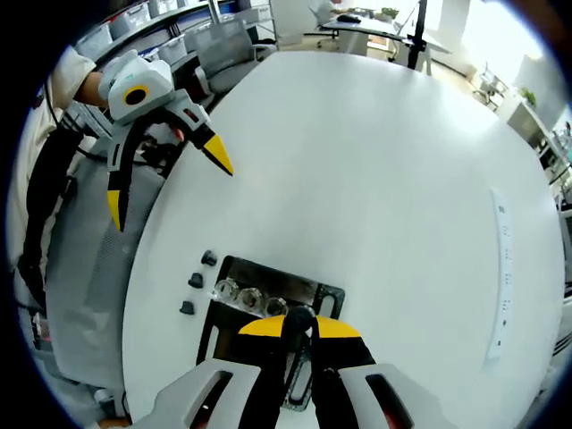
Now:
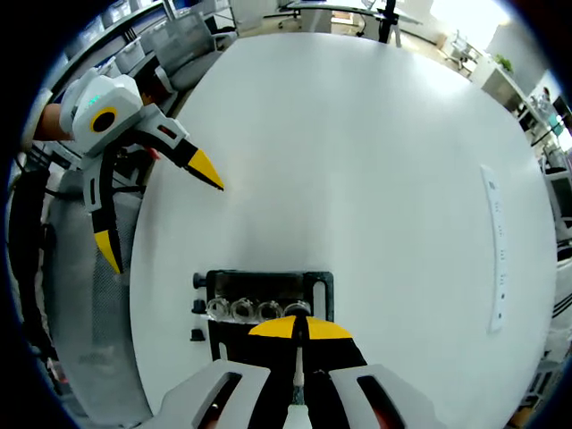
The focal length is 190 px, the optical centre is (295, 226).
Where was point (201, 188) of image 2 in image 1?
[219, 176]
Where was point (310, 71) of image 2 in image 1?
[335, 88]
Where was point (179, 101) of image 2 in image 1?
[214, 103]
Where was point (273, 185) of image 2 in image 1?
[283, 182]
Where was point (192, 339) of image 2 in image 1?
[182, 310]
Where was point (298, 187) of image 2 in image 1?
[306, 187]
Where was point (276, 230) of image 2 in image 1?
[278, 222]
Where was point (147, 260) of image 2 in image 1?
[156, 232]
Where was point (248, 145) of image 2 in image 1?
[267, 145]
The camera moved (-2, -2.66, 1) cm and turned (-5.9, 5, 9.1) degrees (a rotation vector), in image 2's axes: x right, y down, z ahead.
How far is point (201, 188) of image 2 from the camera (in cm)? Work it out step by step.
Same point in image 1: (219, 176)
Lens distortion: too large to triangulate
Depth ≈ 22.2 cm
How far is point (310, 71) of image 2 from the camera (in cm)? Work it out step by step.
Same point in image 1: (335, 88)
Lens distortion: too large to triangulate
Depth ≈ 26.9 cm
